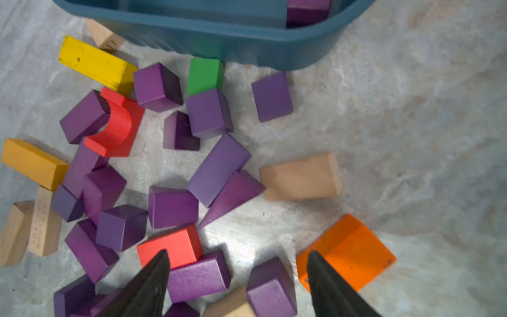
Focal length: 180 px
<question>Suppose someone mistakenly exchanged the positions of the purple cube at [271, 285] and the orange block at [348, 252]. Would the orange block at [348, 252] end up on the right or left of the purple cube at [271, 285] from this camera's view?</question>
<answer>Left.</answer>
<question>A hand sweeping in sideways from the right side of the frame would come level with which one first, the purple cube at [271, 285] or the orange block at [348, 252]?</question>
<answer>The orange block.</answer>
